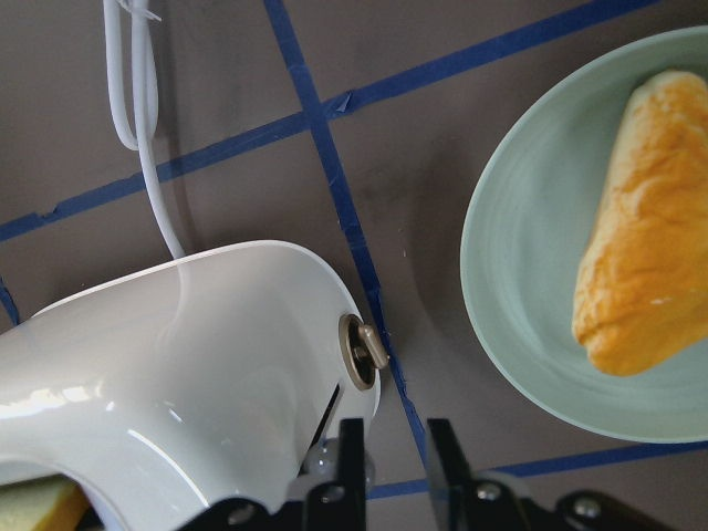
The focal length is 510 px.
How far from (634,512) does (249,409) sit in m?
0.11

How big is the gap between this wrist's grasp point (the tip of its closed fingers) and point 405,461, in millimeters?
185

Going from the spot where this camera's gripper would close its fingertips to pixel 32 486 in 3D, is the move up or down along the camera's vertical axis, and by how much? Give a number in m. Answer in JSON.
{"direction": "down", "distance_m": 0.023}

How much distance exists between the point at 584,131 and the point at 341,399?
170 mm

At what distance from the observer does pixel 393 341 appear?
30.4 centimetres

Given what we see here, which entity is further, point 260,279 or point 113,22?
point 113,22

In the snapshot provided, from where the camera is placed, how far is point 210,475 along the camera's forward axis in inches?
6.09

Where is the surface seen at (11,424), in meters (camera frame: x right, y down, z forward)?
(-0.110, 0.051, 0.160)

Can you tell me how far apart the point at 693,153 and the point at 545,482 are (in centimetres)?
21.3

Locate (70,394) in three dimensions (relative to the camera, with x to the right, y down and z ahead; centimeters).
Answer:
(-9.1, 4.1, 15.9)

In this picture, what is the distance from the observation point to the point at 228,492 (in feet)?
0.51

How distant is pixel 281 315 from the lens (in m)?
0.22

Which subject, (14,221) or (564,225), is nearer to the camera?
(564,225)

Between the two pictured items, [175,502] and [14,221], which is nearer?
[175,502]

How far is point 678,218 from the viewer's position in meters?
0.21

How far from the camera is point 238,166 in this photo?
28.7 centimetres

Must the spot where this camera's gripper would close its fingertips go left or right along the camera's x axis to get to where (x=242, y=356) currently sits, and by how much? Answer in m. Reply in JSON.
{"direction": "left", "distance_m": 0.052}

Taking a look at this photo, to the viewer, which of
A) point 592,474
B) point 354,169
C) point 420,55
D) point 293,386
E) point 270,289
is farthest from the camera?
point 592,474

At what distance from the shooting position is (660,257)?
217 millimetres

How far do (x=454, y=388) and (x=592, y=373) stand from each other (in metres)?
0.08

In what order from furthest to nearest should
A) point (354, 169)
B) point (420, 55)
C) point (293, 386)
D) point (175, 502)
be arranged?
point (354, 169), point (420, 55), point (293, 386), point (175, 502)

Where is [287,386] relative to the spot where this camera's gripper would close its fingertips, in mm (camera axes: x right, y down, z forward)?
(-38, -14, 31)

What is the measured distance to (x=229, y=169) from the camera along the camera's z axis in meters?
0.29

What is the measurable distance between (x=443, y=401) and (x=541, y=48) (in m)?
0.20

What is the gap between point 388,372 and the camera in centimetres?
31.1

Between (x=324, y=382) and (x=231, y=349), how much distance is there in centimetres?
5.2

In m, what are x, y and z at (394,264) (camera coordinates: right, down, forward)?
(0.019, 0.002, 0.289)
